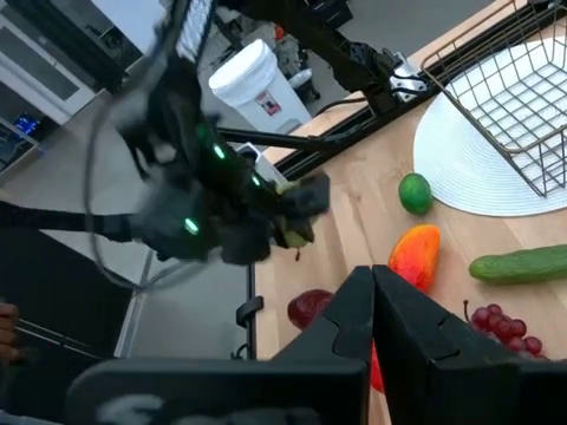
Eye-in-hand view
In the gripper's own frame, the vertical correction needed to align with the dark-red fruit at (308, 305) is 10 inches down.
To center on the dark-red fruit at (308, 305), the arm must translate left.
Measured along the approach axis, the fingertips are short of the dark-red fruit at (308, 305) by 14 inches.
